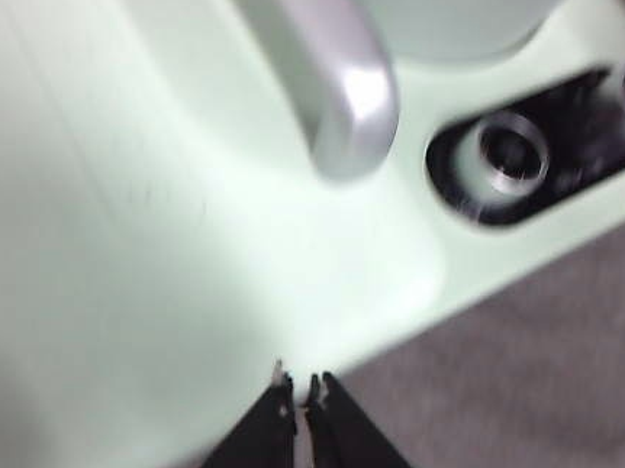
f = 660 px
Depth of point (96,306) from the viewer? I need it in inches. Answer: Approximately 7.0 in.
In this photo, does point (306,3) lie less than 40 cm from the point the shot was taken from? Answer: Yes
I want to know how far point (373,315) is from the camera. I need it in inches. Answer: About 8.2 in from the camera.
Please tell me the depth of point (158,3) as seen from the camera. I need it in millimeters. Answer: Close to 216 mm.
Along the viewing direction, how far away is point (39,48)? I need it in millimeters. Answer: Close to 199 mm.
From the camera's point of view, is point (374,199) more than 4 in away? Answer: Yes
